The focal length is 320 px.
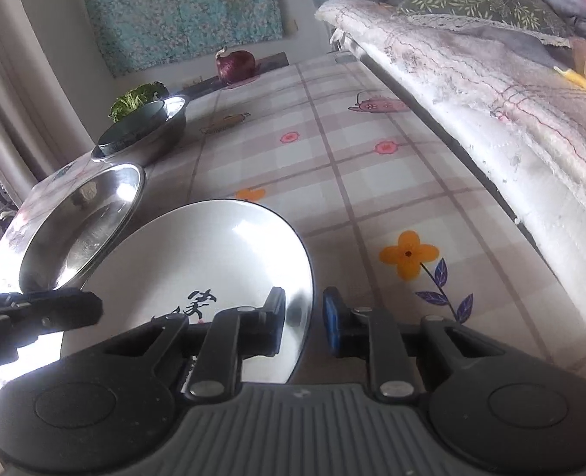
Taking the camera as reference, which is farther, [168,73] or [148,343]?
[168,73]

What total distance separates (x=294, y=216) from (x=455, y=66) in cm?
21.8

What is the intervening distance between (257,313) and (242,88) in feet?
1.65

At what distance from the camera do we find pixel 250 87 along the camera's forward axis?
49.8cm

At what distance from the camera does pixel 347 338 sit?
91 mm

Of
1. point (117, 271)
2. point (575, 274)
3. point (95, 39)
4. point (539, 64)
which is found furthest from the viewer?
point (95, 39)

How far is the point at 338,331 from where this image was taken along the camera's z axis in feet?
0.30

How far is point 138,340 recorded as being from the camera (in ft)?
0.25

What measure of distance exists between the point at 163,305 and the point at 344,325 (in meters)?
0.14

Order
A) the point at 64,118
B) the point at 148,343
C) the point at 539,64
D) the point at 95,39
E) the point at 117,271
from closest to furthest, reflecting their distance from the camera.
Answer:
1. the point at 148,343
2. the point at 117,271
3. the point at 539,64
4. the point at 64,118
5. the point at 95,39

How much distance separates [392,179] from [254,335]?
0.18m

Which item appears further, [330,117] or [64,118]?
[64,118]

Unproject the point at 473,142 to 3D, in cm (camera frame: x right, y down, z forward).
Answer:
(14.6, -7.6, 22.3)

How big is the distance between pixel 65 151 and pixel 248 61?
159.6 centimetres

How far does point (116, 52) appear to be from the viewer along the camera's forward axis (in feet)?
5.57

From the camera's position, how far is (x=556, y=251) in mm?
143

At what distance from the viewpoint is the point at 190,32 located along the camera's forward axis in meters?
1.71

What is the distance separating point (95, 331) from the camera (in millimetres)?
174

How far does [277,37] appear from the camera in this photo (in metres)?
1.81

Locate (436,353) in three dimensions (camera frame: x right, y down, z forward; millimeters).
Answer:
(35, 29, 70)

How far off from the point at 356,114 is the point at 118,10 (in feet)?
7.08

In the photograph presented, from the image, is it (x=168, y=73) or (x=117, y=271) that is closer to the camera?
(x=117, y=271)

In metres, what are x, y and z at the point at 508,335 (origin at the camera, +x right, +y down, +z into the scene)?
(0.109, 0.052, 0.133)
